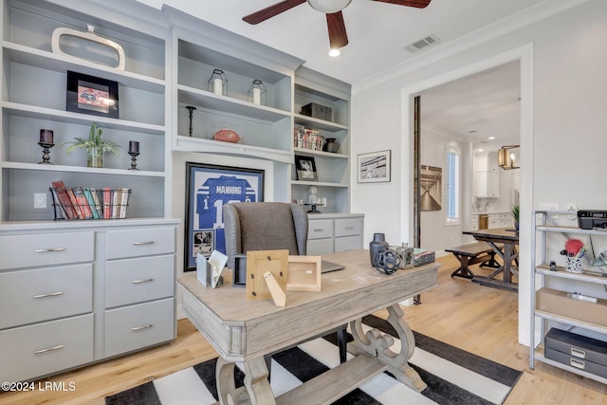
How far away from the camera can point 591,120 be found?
6.64 feet

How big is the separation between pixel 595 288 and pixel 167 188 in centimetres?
346

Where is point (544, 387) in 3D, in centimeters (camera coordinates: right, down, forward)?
(154, 118, 179)

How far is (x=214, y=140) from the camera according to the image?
8.97ft

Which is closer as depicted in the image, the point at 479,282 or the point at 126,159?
the point at 126,159

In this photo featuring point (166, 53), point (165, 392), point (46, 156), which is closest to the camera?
point (165, 392)

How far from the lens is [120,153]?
2.52m

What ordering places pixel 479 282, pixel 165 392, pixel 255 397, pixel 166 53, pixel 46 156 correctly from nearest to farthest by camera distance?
pixel 255 397 < pixel 165 392 < pixel 46 156 < pixel 166 53 < pixel 479 282

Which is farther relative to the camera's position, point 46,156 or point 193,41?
point 193,41

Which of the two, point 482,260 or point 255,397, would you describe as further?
point 482,260

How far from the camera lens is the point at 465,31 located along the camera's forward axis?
2.58 m

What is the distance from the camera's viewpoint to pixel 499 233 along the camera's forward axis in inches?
162

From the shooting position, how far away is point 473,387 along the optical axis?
177 centimetres

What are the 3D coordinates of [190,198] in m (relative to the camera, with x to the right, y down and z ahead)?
(-1.14, -0.04, 2.81)

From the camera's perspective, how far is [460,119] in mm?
5250

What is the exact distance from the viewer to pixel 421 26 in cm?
248

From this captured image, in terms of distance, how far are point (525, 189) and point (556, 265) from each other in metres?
0.62

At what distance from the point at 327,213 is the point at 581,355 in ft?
8.24

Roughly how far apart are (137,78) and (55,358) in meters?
2.15

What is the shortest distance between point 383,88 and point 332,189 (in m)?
1.49

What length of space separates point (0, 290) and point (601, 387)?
12.4 ft

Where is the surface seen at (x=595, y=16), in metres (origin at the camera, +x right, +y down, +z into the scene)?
(2.10, -1.34, 2.01)

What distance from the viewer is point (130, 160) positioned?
101 inches
